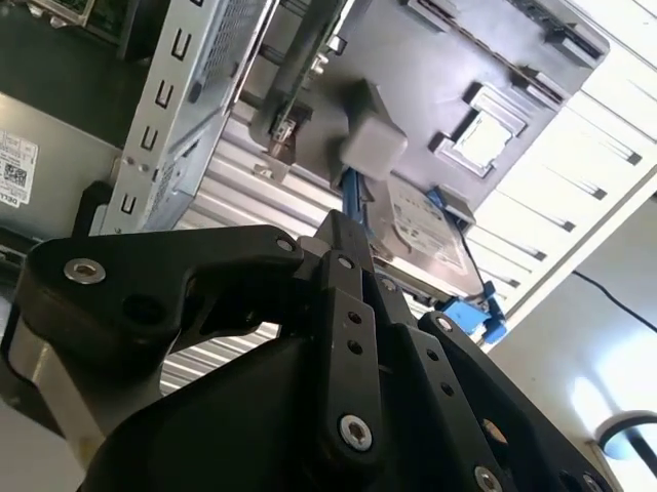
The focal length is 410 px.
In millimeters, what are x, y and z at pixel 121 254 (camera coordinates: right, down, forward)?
(-40, 2, 79)

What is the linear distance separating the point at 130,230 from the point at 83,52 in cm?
15.1

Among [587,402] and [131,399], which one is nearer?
[131,399]

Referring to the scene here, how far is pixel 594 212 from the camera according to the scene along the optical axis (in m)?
0.390

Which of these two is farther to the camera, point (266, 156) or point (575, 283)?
point (575, 283)

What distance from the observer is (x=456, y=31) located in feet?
0.989

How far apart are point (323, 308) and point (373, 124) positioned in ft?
0.455

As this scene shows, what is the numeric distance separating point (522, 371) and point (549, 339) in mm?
204

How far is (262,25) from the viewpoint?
278 mm

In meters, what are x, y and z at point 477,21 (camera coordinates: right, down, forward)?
(0.111, -0.167, 0.298)

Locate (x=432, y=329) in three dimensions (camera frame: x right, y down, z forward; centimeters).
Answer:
(2.9, 2.3, 11.1)

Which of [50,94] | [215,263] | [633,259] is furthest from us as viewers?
[633,259]

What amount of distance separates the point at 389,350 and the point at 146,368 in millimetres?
54

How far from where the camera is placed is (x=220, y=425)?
0.061m

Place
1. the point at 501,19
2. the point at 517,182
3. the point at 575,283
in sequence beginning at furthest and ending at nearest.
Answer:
the point at 575,283 → the point at 517,182 → the point at 501,19

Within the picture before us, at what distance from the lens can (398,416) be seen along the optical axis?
0.079 m

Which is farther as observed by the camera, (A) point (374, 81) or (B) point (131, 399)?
(A) point (374, 81)

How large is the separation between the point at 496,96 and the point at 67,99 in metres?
0.293

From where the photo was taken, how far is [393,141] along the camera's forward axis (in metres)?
0.210

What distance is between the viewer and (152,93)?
173 millimetres

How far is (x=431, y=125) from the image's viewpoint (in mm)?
340

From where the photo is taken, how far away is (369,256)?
0.443 feet

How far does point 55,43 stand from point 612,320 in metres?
1.792
